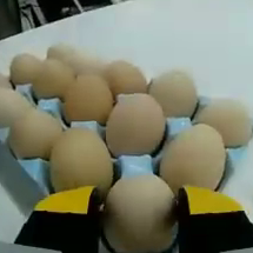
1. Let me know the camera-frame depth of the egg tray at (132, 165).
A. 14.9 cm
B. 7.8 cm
A
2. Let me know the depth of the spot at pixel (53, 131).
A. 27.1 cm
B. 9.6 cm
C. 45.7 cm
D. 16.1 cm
D
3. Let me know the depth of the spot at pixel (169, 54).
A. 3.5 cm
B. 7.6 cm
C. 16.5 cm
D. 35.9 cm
D
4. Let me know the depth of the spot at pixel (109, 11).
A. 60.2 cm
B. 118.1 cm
A
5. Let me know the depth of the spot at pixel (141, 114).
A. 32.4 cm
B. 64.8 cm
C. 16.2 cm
C
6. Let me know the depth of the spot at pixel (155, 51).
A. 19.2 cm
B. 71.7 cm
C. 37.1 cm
C
